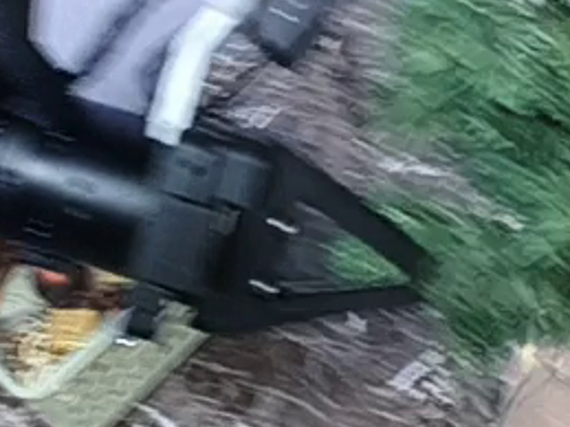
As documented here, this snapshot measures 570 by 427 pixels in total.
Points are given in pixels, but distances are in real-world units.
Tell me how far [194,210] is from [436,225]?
0.298 feet

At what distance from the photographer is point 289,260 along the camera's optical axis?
252mm

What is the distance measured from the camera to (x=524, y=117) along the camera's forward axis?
8.61 inches

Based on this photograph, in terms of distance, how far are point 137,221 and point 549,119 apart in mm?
130

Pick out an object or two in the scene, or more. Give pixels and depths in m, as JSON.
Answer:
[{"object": "lowest branches", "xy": [381, 249], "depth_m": 0.253}]

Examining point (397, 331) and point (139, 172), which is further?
point (397, 331)

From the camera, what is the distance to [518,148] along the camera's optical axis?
0.222 metres

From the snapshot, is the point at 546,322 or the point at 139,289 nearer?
the point at 139,289

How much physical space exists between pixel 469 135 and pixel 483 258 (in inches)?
1.74

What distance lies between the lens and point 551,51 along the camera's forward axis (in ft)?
0.663

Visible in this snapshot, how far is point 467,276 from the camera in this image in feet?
0.819

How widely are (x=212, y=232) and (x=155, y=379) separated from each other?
30.7cm

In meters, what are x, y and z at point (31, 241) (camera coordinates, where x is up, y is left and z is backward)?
(-0.009, 0.085, -0.244)

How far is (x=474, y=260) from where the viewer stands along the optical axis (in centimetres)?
24.7

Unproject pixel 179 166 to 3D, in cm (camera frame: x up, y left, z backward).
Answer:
(1.3, 3.0, -21.3)

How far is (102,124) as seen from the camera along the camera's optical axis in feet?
0.778

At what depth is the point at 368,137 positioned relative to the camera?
64.9 centimetres

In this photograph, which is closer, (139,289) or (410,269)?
(139,289)
